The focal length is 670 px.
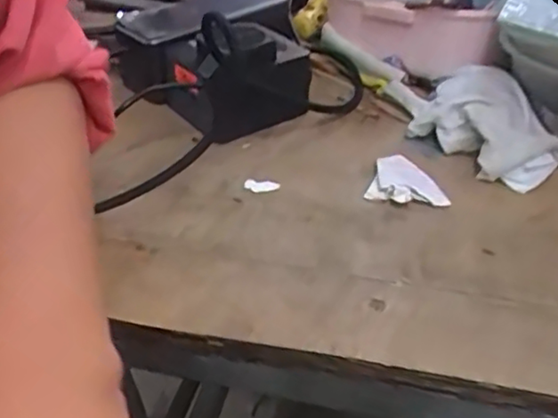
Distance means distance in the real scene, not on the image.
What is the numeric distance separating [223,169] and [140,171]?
51mm

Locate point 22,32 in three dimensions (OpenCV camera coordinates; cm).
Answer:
(-9.8, -6.8, 25.5)

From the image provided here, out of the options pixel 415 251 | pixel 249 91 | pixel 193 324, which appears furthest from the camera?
pixel 249 91

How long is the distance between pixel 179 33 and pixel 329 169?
0.457ft

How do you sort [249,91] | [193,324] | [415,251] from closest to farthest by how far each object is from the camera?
[193,324]
[415,251]
[249,91]

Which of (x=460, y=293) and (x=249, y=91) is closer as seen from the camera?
(x=460, y=293)

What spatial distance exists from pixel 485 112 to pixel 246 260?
170 millimetres

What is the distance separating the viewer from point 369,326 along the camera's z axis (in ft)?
0.999

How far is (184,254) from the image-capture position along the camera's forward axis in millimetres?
347

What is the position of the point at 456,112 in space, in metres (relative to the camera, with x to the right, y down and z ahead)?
(0.106, -0.058, 0.407)

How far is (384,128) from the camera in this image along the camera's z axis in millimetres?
448

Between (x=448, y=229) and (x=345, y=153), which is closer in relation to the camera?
(x=448, y=229)

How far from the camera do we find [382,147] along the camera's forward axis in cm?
42.0

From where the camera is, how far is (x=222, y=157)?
422 mm

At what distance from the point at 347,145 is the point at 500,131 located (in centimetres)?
9.4

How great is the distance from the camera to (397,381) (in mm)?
293

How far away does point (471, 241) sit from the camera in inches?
13.51

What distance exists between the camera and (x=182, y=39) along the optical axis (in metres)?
0.444

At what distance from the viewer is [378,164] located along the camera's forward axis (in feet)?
1.318

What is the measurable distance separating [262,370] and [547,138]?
21.3cm

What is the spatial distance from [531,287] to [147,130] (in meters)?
0.258

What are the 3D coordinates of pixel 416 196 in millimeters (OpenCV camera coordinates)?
(76, -7, 374)

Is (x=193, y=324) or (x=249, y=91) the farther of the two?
(x=249, y=91)
